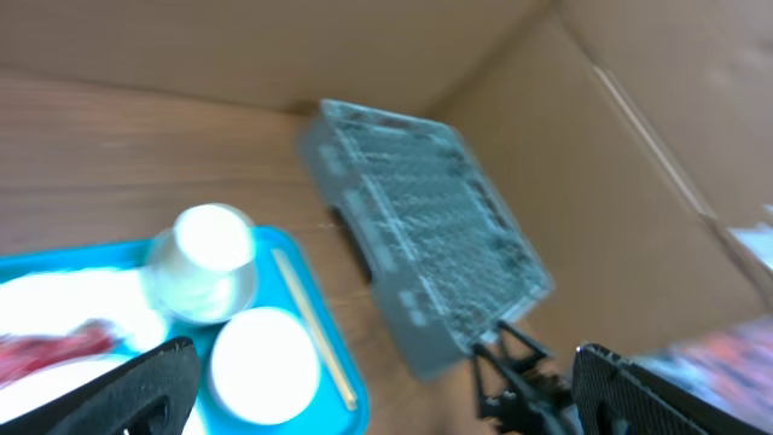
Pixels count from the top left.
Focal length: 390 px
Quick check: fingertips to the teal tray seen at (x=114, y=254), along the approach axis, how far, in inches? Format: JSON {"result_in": 10.8}
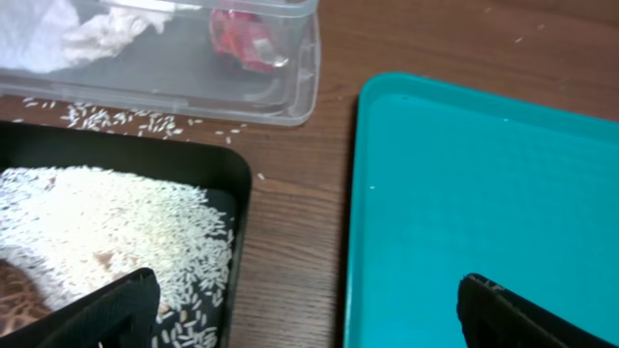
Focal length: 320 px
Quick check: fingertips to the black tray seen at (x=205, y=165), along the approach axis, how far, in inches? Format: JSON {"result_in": 4.7}
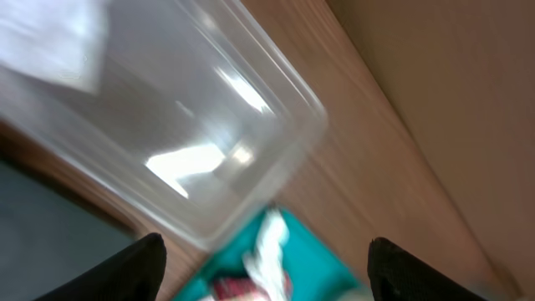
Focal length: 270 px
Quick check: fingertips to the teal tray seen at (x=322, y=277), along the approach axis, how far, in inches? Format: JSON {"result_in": 9.2}
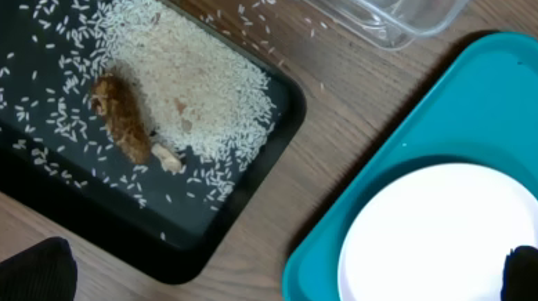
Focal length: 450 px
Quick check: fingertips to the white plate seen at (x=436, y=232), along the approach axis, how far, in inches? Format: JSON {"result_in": 9.0}
